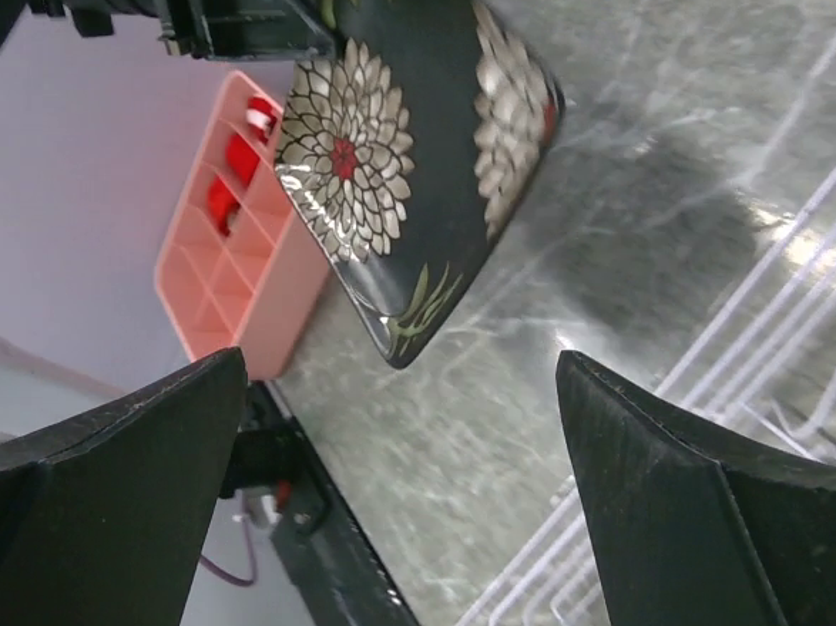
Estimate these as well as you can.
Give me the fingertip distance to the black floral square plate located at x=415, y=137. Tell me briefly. Around 6.9 inches, I'd say.
